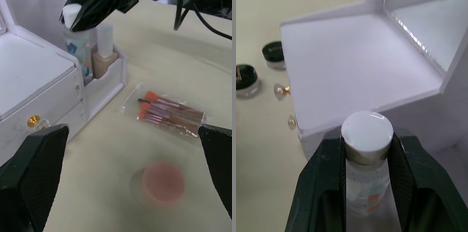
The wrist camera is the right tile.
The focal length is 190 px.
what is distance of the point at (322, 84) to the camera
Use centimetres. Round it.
Approximately 15 centimetres.
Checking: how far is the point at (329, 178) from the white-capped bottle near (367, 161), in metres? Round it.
Estimated: 0.03 metres.
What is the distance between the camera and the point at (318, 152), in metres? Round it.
Maybe 0.07 metres.
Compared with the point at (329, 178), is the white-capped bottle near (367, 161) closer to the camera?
no
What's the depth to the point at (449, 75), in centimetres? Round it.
It's 13 centimetres away.
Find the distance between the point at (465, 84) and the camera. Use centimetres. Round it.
Maybe 14 centimetres.
